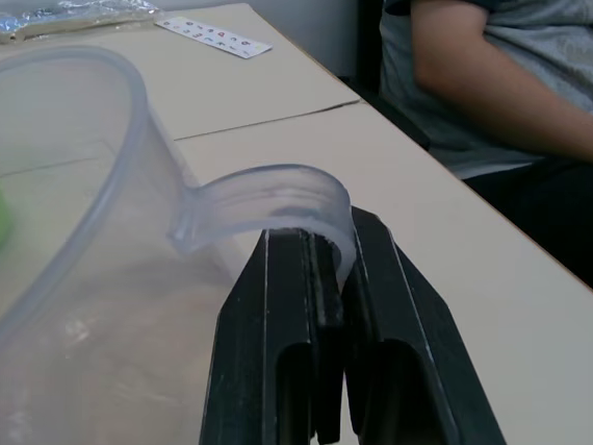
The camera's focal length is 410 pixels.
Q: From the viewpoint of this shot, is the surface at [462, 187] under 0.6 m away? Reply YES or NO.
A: YES
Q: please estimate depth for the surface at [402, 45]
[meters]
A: 0.675 m
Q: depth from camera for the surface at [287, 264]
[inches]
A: 2.6 in
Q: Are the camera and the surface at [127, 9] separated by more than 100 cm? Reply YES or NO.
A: NO
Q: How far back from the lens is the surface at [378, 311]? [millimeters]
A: 60 mm
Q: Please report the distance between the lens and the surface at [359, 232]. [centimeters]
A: 7.2 cm
